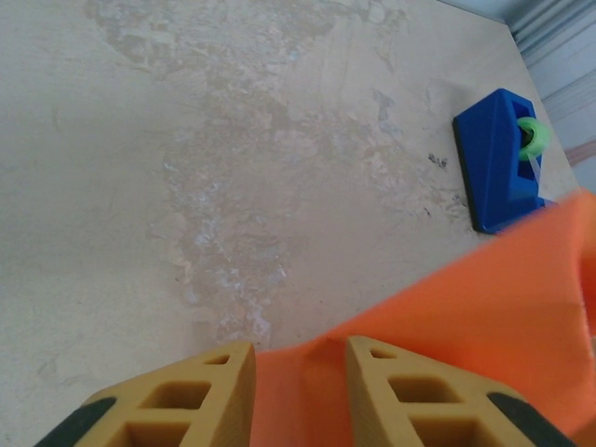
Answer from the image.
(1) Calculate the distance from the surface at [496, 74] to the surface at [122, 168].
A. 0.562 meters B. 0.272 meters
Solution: A
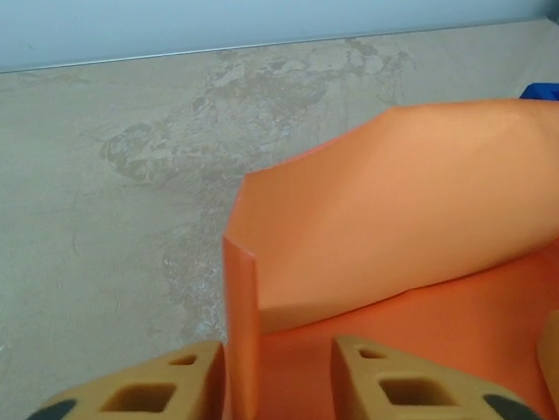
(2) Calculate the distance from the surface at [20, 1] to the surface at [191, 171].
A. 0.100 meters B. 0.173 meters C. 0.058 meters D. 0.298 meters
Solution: D
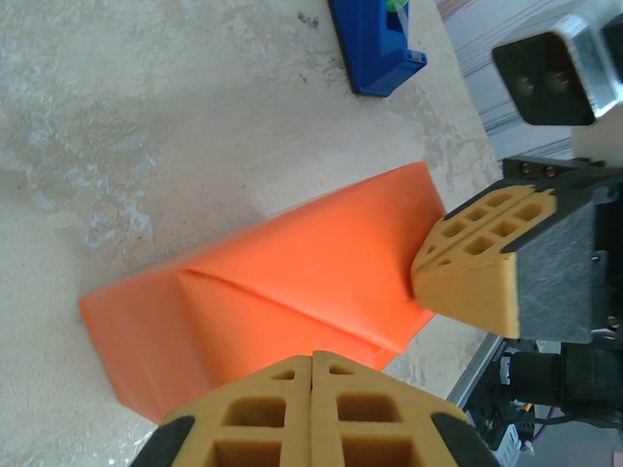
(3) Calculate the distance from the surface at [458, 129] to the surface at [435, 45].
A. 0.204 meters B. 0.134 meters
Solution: B
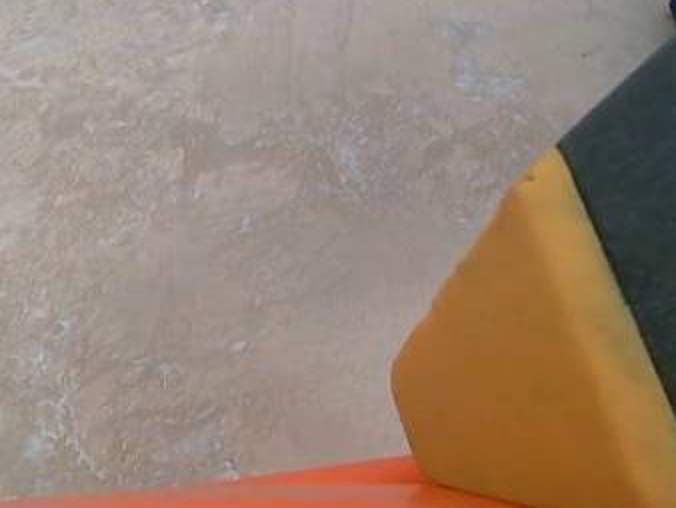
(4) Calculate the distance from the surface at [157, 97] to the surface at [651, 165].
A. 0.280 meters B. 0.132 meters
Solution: A
